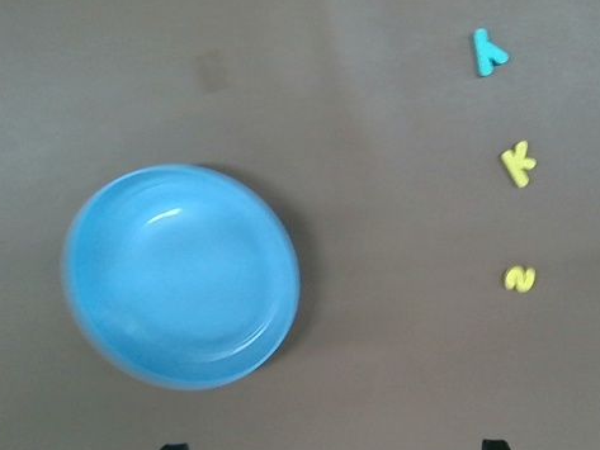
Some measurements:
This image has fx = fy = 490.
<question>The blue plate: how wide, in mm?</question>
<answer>roughly 196 mm</answer>
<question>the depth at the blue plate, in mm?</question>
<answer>roughly 438 mm</answer>
